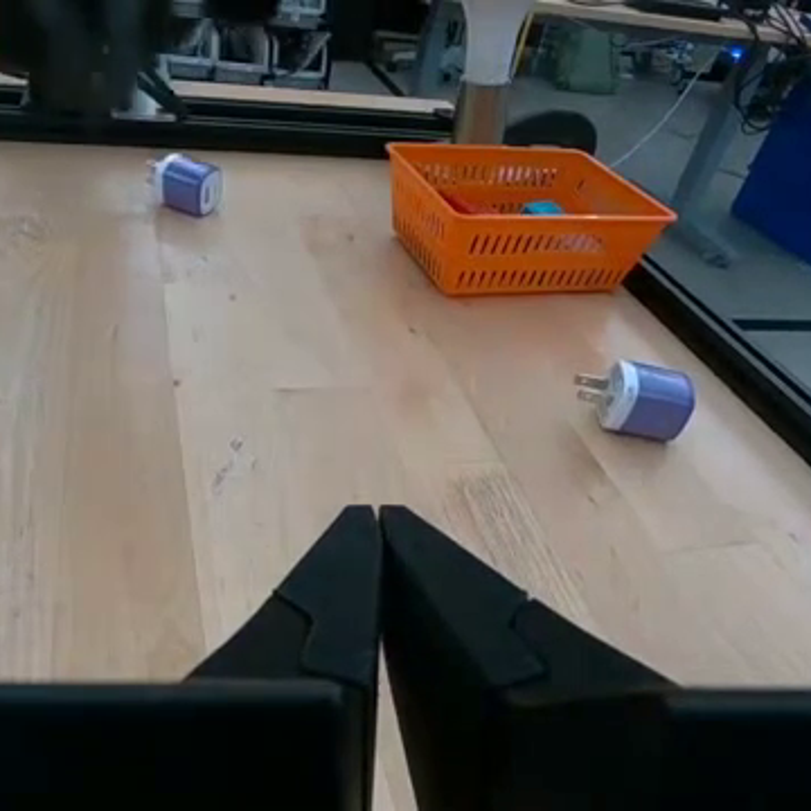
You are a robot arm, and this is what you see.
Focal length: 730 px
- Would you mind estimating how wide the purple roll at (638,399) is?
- Roughly 3.6cm
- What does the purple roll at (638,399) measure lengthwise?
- Roughly 5.4cm
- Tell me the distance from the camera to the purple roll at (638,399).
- Roughly 33.7cm
